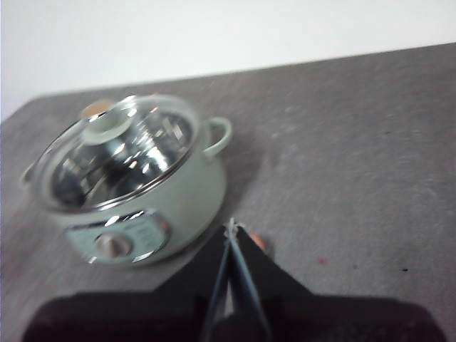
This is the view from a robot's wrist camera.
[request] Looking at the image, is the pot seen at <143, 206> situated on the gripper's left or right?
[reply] Left, that's it.
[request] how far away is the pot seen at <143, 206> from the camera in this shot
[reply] About 14 inches.
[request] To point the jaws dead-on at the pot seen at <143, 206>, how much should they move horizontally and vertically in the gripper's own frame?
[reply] Shift 4 inches to the left and 4 inches down.
